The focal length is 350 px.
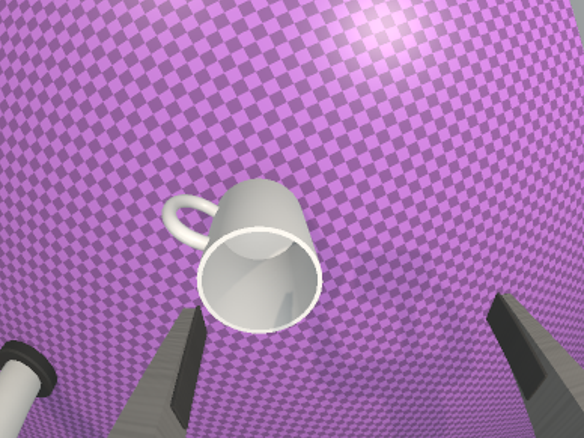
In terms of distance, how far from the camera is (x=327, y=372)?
38.1 cm

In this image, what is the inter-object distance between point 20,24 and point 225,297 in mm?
301

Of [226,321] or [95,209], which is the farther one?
[95,209]

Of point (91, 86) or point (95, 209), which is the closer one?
point (91, 86)

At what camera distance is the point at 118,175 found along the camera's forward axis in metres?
0.276

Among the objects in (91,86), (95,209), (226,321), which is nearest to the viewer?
(226,321)

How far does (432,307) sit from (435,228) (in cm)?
9.9

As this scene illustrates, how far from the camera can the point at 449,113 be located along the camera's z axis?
28.2cm

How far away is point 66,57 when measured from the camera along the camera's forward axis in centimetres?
23.3

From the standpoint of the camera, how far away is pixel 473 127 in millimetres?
288

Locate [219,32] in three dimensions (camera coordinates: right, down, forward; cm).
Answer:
(-5.7, -14.4, 24.3)

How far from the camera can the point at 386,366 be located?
388 millimetres

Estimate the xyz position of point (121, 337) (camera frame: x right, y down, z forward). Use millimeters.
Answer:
(-188, 129, 339)

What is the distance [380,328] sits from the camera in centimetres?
36.3

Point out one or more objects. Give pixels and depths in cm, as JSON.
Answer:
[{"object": "mug", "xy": [252, 262], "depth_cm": 30.6}]

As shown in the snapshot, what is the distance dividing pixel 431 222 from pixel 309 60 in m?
0.186

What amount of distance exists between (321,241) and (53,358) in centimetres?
36.1

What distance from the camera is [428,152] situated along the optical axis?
0.965 ft
